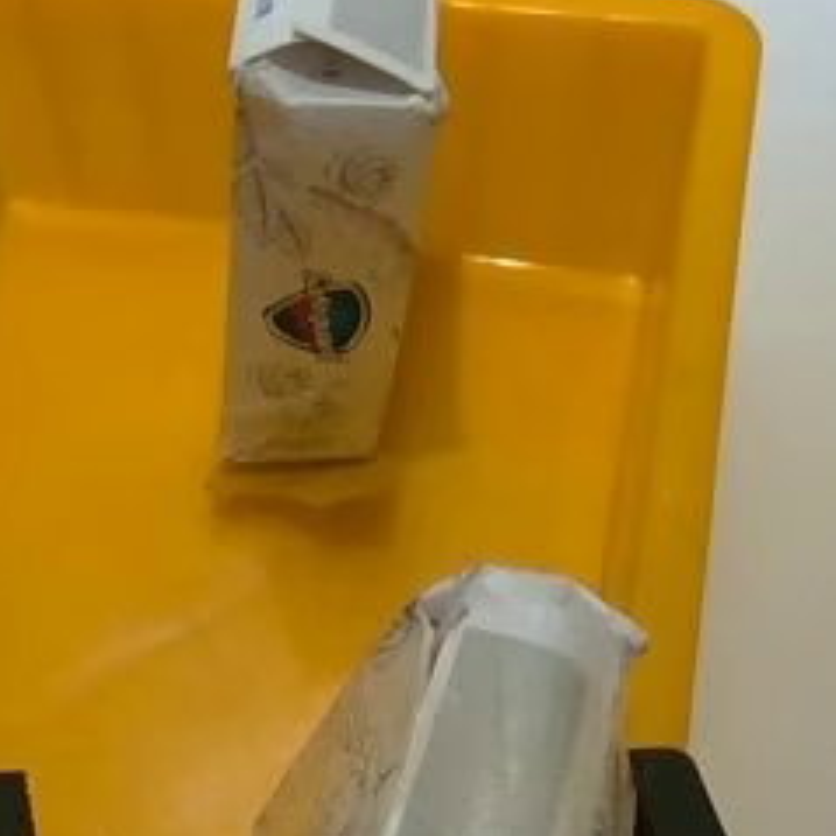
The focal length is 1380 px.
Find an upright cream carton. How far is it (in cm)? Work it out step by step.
Location: (327, 239)
Opposite edges: (236, 145), (432, 150)
Span in pixels = √((432 − 236)² + (150 − 145)²) = 196 px
Real span ≈ 3.1 cm
Depth = focal length × real span ÷ span in pixels = 1380 × 3.1 ÷ 196 = 21.8 cm
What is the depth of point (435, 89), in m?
0.210
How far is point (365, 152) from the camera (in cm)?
21.6
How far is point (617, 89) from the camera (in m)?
0.273
